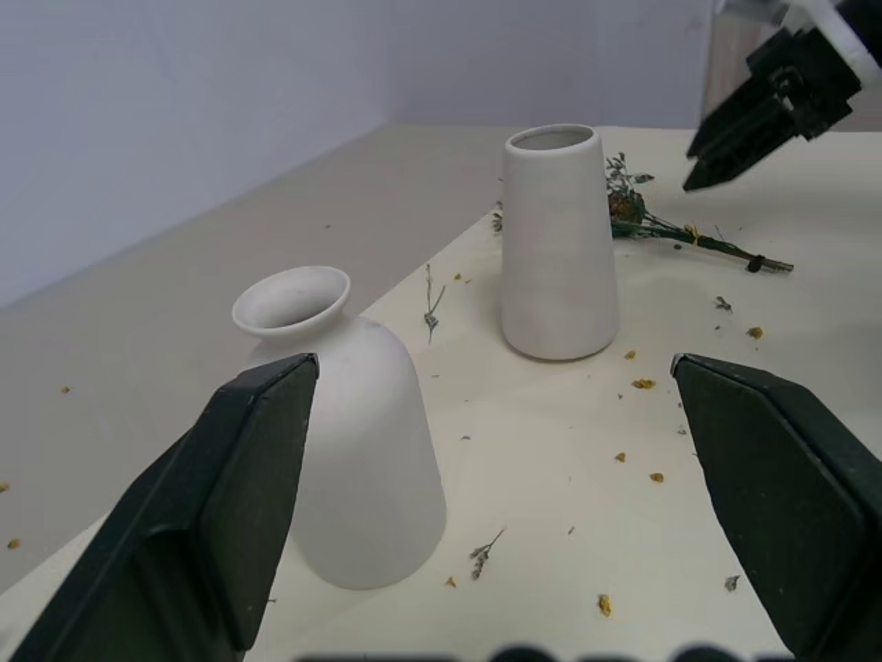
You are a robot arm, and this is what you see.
What's the distance from my viewpoint to the cylinder @ x=558, y=268? [centimetres]

31.6 cm

Please work out how wide the cylinder @ x=558, y=268 is. [centimetres]

6.3 cm

Along its longest axis, how long is the cylinder @ x=558, y=268? [centimetres]

14.3 cm

